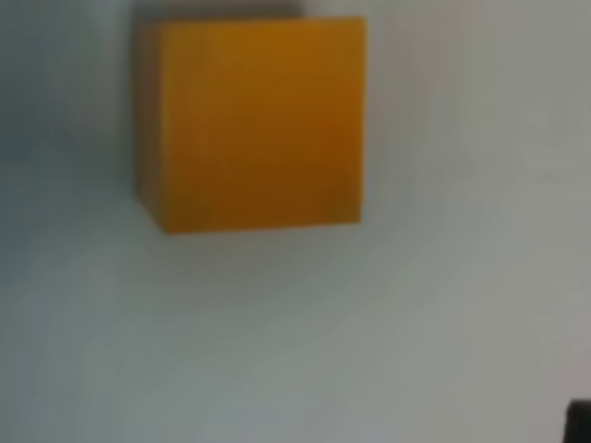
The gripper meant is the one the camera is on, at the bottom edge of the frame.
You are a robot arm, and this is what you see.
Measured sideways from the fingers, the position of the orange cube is 0.8 in right.
